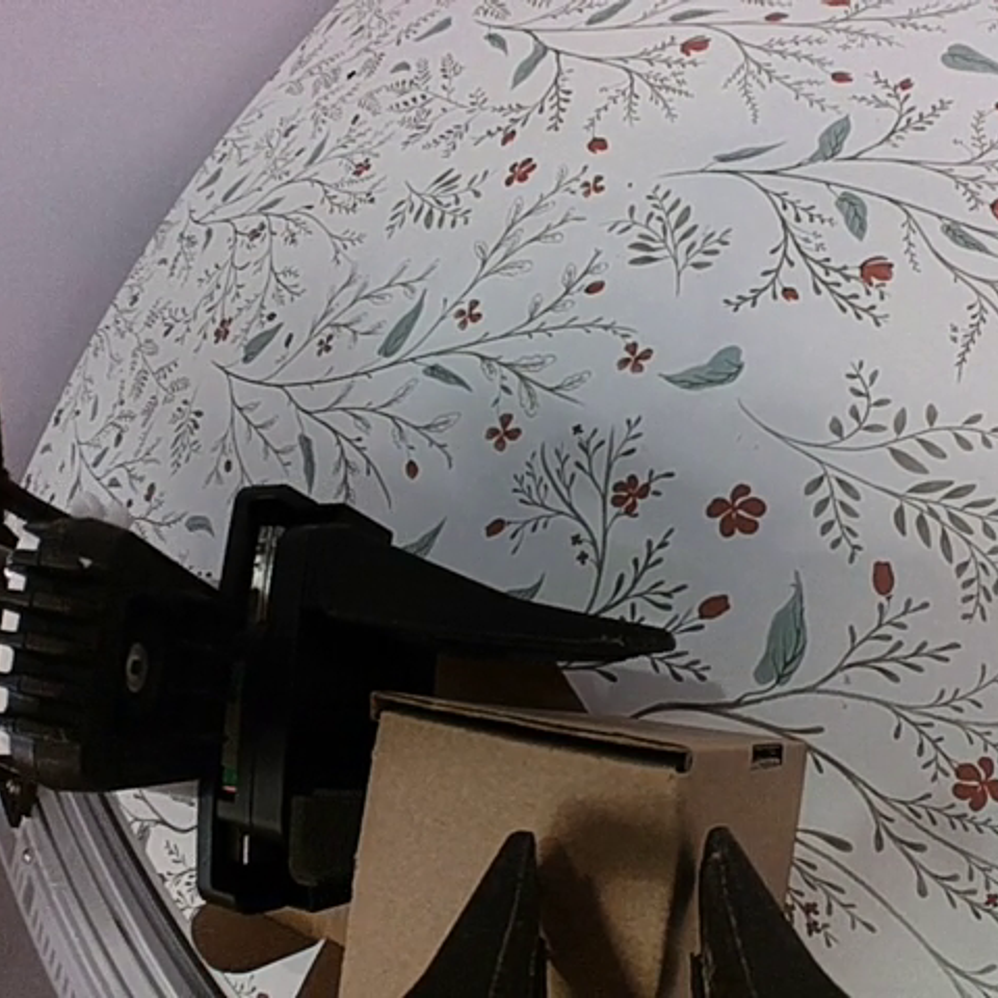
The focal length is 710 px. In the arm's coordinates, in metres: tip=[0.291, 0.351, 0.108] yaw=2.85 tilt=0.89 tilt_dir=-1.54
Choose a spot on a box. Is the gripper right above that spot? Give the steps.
Box: at (620, 799)
Spot straight below the gripper: (616, 860)
Error right in the picture ≈ 0.002 m
Error up in the picture ≈ 0.009 m
Picture right, in the arm's axes = (cos(yaw), sin(yaw)) = (cos(2.85), sin(2.85)) = (-0.958, 0.287)
Picture up, in the arm's axes = (-sin(yaw), cos(yaw)) = (-0.287, -0.958)
Move = error right · picture right + error up · picture up = 0.002 · (-0.958, 0.287) + 0.009 · (-0.287, -0.958) = (-0.004, -0.008) m
Goal = tip + move = (0.291, 0.351) + (-0.004, -0.008) = (0.287, 0.343) m
Distance to move = √((-0.004)² + (-0.008)²) = 0.009 m
Lined up (within 0.02 m)? 0.009 < 0.02, so yes
